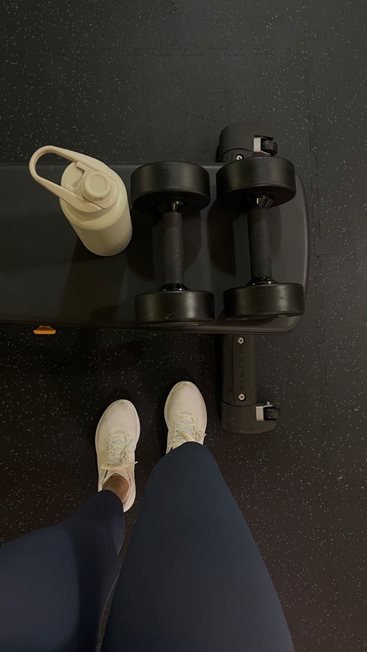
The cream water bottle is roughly 9.8 cm across.
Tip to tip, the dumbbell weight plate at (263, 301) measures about 13.3 cm.
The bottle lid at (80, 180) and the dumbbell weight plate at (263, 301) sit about 34.4 cm from each other.
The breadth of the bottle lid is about 7.5 cm.
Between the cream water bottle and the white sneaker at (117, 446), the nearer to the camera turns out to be the cream water bottle.
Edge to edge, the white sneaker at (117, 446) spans 10.2 cm.
